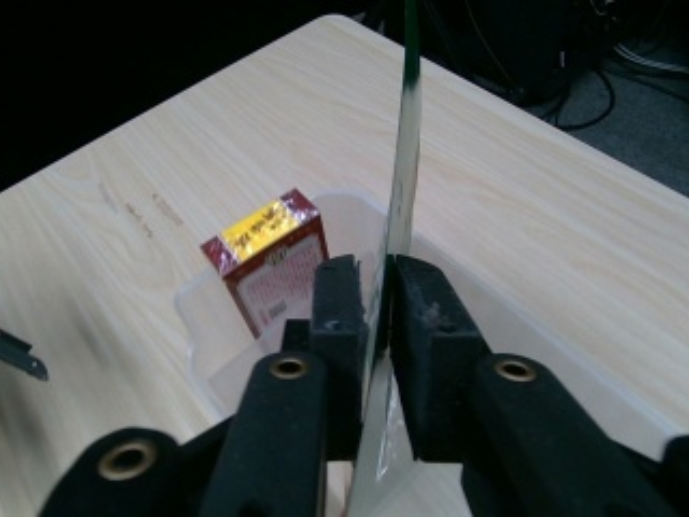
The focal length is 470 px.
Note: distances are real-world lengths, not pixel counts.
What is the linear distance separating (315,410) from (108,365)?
32.5cm

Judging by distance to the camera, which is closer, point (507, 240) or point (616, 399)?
point (616, 399)

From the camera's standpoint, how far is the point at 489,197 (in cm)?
39.0

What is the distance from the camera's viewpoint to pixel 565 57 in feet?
4.333

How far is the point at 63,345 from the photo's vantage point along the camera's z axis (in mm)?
344

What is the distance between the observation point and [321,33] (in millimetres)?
546

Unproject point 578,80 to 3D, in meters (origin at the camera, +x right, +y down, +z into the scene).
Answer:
(0.707, -0.539, 1.441)

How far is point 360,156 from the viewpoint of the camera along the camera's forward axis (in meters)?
0.429

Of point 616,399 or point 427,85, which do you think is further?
point 427,85

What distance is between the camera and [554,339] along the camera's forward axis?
224 millimetres

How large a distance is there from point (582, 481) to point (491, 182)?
14.67 inches

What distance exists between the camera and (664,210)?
1.208ft

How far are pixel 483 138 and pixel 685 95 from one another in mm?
1320

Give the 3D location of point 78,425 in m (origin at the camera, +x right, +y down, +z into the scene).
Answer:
(-0.182, 0.114, 0.310)

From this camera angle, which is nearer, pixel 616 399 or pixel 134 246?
pixel 616 399

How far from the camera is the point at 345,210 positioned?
0.289 meters

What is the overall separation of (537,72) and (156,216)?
1214 millimetres
